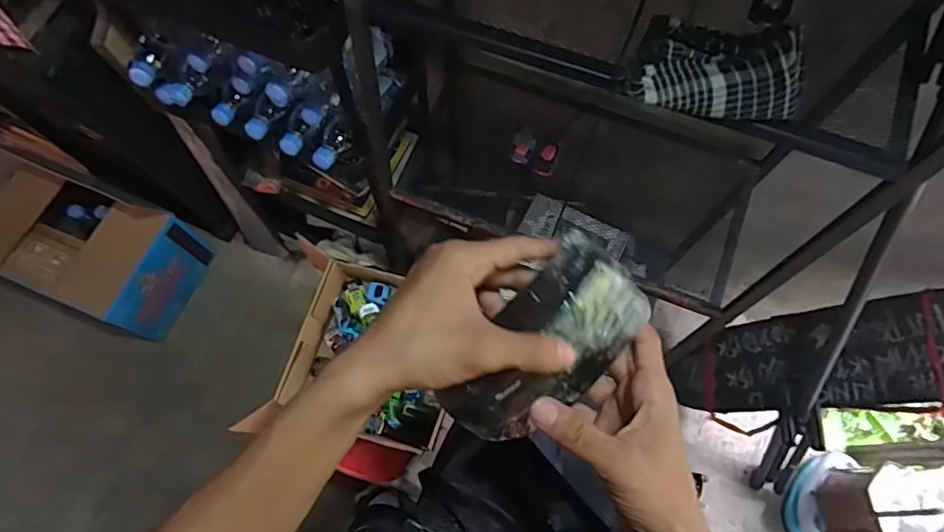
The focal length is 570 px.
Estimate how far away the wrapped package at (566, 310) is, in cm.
33.9
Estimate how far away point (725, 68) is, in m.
0.495
